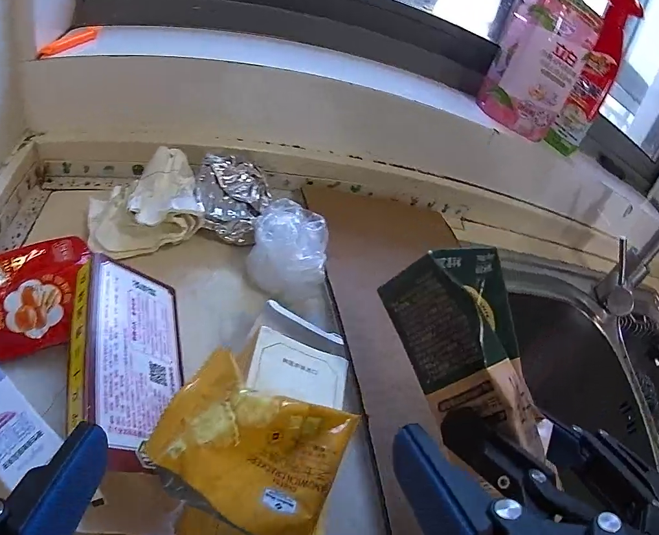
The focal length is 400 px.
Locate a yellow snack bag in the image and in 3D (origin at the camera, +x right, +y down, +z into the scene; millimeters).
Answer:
(256, 450), at (-23, 61, 123)

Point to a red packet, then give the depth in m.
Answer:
[30,295], 0.181 m

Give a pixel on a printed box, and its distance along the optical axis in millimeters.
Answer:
(130, 360), 155 millimeters

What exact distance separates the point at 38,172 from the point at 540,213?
0.542 meters

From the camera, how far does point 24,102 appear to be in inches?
9.05

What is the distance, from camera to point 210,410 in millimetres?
124

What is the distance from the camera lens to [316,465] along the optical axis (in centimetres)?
13.0

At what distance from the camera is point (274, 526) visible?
0.110m

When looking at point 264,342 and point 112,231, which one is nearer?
point 264,342

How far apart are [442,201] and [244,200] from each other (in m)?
0.223

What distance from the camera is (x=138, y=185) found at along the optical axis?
0.253 meters

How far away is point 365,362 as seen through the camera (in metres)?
0.238

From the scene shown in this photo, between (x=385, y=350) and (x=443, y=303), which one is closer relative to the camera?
(x=443, y=303)

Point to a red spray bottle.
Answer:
(606, 36)

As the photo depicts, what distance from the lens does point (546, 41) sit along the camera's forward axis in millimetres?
331

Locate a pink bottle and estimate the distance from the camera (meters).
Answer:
[541, 75], 0.359 meters

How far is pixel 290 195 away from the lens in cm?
34.4

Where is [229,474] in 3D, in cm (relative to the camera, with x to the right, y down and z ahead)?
(-3.0, 6.6, 11.3)

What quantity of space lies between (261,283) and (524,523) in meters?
0.211

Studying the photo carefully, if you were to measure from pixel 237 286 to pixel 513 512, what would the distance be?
217 mm

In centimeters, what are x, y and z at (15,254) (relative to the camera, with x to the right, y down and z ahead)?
(-19.5, -1.4, 19.6)

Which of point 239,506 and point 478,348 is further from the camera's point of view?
point 478,348
